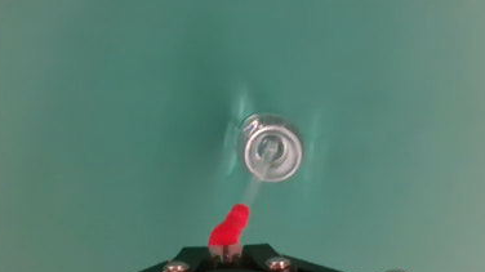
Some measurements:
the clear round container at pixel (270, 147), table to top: 3.0 inches
